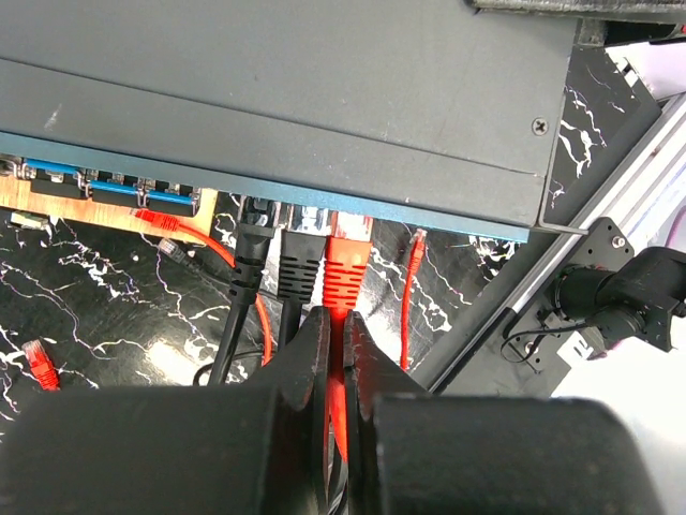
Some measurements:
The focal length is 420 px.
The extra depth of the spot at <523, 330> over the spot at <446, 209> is 0.362m.
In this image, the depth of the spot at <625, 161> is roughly 0.527m.
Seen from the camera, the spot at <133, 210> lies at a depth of 0.362m.
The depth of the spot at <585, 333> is 0.519m.
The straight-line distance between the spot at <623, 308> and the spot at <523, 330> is 0.115m.
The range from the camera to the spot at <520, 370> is 0.495m.
